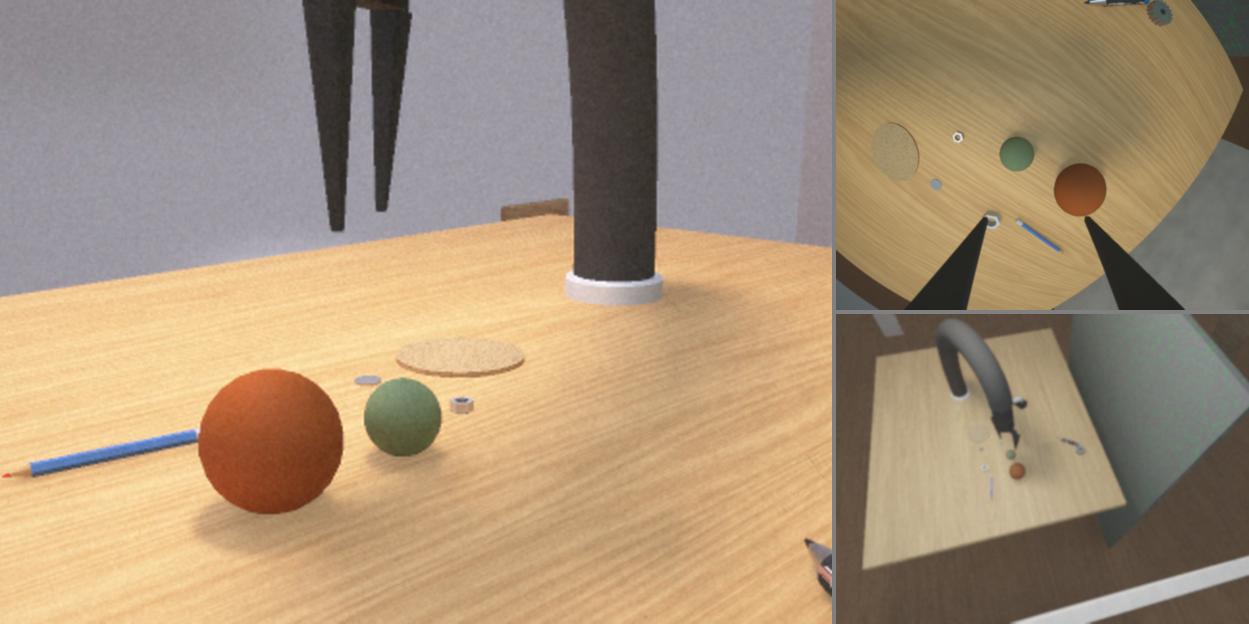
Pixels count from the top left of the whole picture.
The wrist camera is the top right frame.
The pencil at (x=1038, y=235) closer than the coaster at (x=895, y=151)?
no

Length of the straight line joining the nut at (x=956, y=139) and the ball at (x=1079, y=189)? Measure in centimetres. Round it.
17

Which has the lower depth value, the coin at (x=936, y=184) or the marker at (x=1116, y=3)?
marker

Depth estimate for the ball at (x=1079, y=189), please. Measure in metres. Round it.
0.22

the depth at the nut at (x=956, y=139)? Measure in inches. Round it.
10

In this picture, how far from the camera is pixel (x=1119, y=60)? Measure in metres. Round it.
0.23

